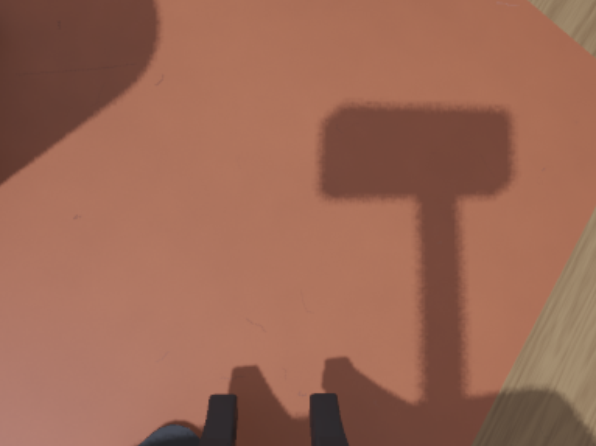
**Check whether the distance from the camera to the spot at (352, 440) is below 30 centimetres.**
yes

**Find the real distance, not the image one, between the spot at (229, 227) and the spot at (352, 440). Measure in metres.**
0.082 metres

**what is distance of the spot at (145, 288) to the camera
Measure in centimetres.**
16.3 centimetres

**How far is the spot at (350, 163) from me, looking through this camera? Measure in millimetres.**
197 millimetres

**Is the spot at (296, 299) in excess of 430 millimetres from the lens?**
no

